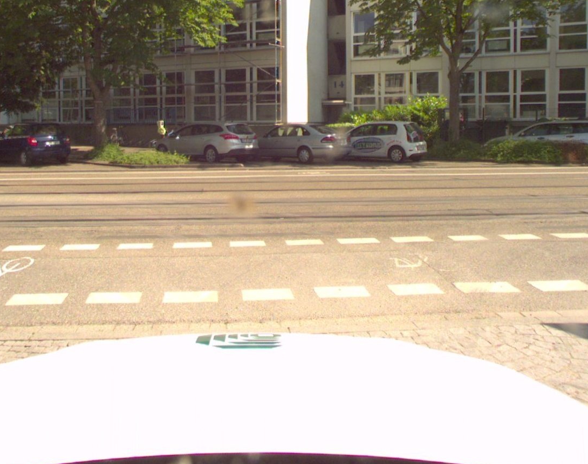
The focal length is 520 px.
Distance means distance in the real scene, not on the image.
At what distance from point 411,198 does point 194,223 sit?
14.6 ft

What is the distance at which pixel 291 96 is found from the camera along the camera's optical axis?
85.7 ft

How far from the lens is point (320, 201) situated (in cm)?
965

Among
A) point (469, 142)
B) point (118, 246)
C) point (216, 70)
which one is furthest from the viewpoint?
point (216, 70)

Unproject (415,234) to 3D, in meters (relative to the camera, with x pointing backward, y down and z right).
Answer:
(-7.36, -0.01, 1.56)

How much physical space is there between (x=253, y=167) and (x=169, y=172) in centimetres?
283

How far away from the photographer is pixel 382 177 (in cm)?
1367

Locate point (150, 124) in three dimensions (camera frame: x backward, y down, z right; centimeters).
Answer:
(-2840, -593, -820)

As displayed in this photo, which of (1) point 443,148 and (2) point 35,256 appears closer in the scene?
(2) point 35,256

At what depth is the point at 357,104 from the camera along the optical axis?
31.7 meters

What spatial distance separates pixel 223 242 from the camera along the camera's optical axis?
6.64m

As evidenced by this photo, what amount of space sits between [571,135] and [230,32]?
15394 mm

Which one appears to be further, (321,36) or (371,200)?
(321,36)

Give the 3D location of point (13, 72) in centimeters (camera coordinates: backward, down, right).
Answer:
(-1913, -620, -1134)

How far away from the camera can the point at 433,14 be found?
17.1 meters

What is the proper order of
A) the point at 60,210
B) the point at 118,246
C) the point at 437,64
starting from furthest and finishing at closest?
the point at 437,64 > the point at 60,210 > the point at 118,246

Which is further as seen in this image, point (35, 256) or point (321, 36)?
point (321, 36)

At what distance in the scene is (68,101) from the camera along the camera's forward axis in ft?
101

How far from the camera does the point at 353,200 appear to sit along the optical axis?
1000 centimetres

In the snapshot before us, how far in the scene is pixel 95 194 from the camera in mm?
10345

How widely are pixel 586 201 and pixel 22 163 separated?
52.2 feet

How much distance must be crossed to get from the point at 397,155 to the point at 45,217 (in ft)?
43.2

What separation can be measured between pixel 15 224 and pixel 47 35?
1514 centimetres
